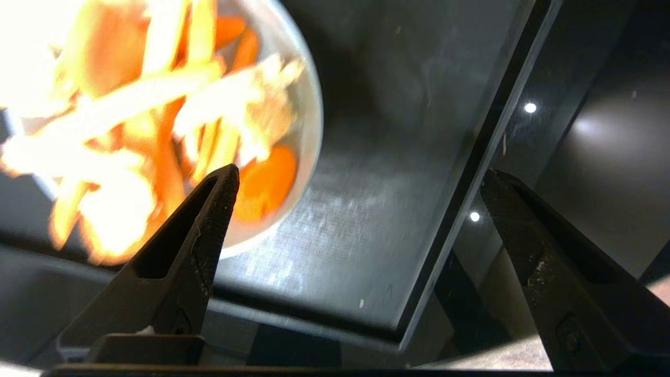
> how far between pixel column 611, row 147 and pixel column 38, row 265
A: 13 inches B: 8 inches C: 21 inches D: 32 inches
A
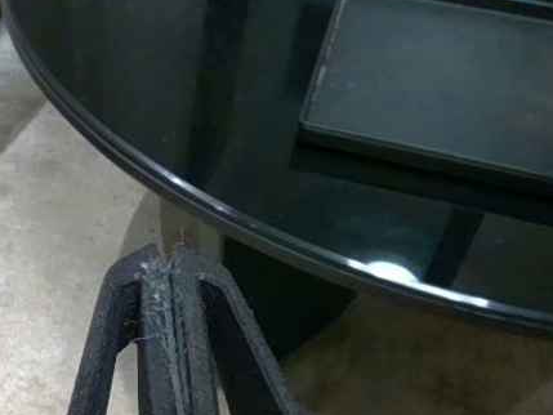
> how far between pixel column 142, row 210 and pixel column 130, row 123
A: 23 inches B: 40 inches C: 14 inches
A
